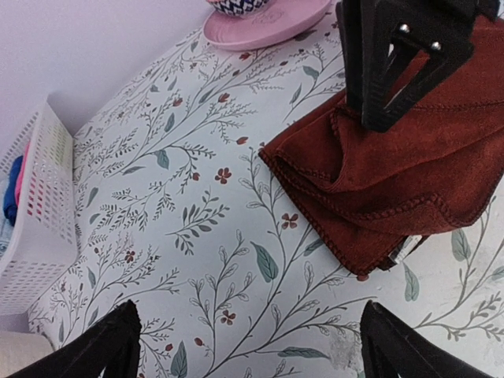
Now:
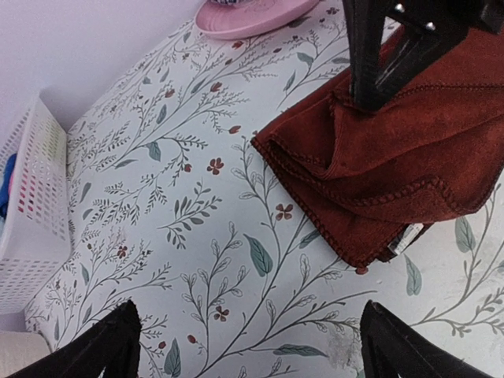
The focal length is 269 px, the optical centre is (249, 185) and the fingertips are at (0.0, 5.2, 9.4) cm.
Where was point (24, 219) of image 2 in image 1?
[32, 222]
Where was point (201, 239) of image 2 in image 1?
[209, 245]
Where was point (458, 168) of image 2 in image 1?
[456, 182]
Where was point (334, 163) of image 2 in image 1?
[341, 178]
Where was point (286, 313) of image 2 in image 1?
[290, 317]
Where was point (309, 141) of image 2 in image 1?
[315, 155]
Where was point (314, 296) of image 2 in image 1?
[317, 301]
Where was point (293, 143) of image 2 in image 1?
[299, 158]
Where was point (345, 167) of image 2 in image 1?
[351, 182]
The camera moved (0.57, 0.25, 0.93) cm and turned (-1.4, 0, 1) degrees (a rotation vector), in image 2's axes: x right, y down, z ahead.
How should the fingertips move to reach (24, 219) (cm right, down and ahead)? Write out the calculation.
Same point in image 1: (32, 222)
Lens distortion: too large to triangulate
Estimated depth ≈ 20.4 cm
Right of the camera ≈ -22.8 cm
Down from the camera ≈ 3.5 cm
From the fingertips = (right, down, depth) − fingertips = (-22.8, 3.5, 20.4) − (0.0, 5.2, 9.4) = (-22.8, -1.7, 11.0) cm
Between the fingers? no
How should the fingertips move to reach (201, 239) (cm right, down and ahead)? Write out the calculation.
Same point in image 1: (209, 245)
Lens distortion: small
With the camera's turn undone = (209, 245) rotated by (1.4, 0, -1) degrees = (210, 239)
Shift in x = 210 − 201 = 9 px, too small to triangulate
Estimated depth ≈ 21.1 cm
Right of the camera = (x − centre x) × depth ÷ focal length = (201 − 249) × 21.1 ÷ 269 = -3.8 cm
Down from the camera = (y − centre y) × depth ÷ focal length = (239 − 185) × 21.1 ÷ 269 = 4.2 cm
From the fingertips = (right, down, depth) − fingertips = (-3.8, 4.2, 21.1) − (0.0, 5.2, 9.4) = (-3.8, -1.0, 11.7) cm
Between the fingers? no
